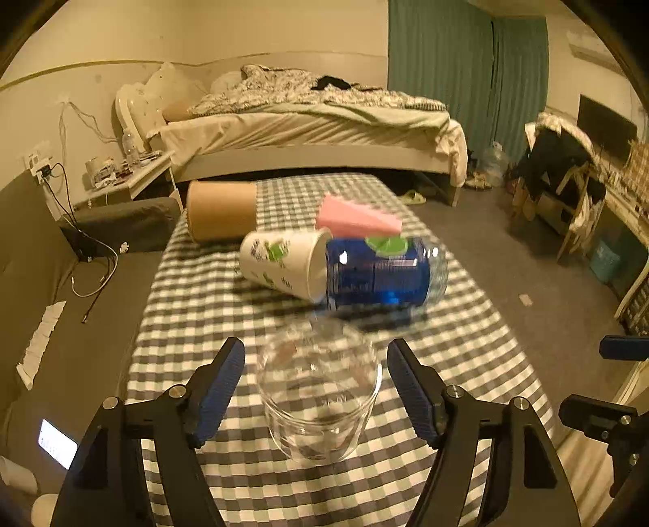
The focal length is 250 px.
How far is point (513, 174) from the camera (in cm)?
177.7
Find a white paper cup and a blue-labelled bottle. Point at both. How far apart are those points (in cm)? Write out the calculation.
White paper cup: at (280, 264), depth ≈ 21.9 cm
Blue-labelled bottle: at (381, 271), depth ≈ 20.0 cm
Gap in the image plane ≈ 8.5 cm
Depth gap = 21.9 - 20.0 = 1.9 cm
Straight-line distance = sqrt(gap in the image plane^2 + depth gap^2) = sqrt(8.5^2 + 1.9^2) = 8.7 cm
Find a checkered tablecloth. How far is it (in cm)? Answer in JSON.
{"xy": [466, 324], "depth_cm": 22.4}
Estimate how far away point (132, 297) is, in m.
0.523
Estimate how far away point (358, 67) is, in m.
1.980
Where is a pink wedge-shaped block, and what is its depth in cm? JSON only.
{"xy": [357, 221], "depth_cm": 26.7}
